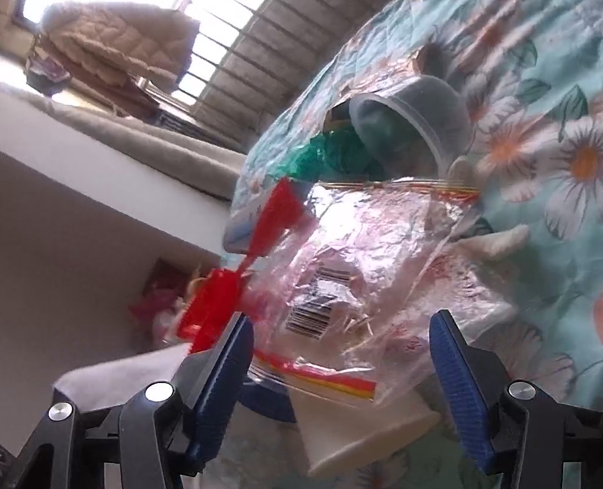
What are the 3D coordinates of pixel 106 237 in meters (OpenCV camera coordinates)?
(-0.789, -0.020, 1.321)

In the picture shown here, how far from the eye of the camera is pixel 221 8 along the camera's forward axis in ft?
6.347

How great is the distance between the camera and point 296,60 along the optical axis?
223.2cm

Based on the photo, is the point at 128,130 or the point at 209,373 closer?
the point at 209,373

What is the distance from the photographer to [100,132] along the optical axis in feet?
4.549

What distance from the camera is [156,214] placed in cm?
142.5

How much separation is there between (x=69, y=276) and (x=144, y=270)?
1.256 feet

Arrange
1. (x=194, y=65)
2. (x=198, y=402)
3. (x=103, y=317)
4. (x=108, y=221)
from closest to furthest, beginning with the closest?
(x=198, y=402) → (x=108, y=221) → (x=103, y=317) → (x=194, y=65)

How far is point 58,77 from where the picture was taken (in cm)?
158.7

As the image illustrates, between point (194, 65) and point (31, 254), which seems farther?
point (194, 65)

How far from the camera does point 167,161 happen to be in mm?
1528

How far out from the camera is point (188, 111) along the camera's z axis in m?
2.560

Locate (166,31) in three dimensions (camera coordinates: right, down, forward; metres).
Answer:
(-0.805, -1.187, 1.714)

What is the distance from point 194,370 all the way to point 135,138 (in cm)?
163.2

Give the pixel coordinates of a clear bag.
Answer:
(365,269)

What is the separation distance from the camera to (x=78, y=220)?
4.092ft

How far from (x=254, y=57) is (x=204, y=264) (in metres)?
1.525

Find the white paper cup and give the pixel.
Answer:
[365, 435]

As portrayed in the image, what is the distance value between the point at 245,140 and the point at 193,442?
8.281ft
